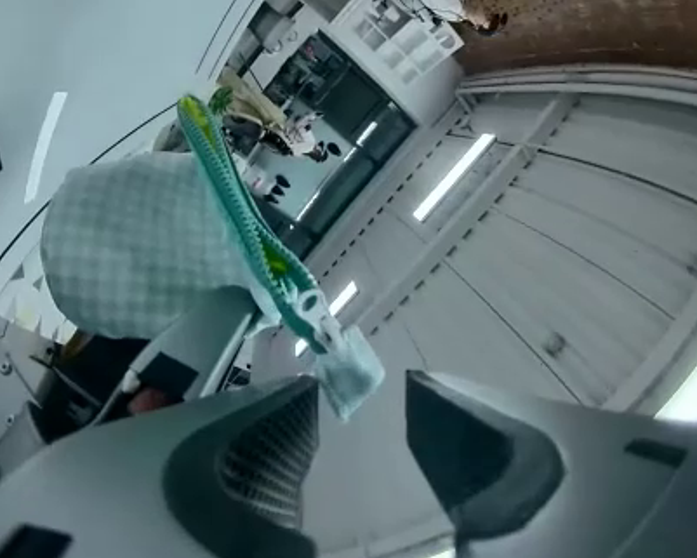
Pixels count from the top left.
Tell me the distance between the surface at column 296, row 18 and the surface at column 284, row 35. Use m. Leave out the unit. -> 1.18
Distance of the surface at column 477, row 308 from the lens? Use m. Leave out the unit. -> 2.03
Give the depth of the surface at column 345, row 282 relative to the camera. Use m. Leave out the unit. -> 3.89
